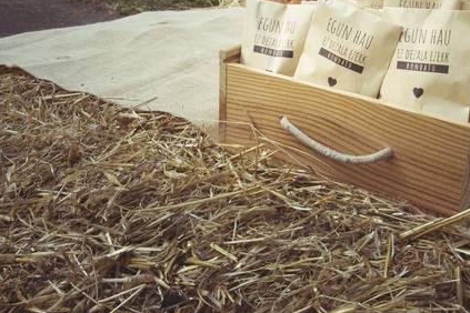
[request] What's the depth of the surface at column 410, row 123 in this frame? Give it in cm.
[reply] 90.9 cm
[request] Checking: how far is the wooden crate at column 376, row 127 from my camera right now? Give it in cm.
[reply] 94.0 cm
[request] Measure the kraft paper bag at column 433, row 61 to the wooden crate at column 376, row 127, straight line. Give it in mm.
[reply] 109 mm
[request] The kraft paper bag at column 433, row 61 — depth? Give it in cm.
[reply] 91.4 cm
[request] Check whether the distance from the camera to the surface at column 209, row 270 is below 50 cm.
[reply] Nope
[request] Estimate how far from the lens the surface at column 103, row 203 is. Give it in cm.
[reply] 92.7 cm
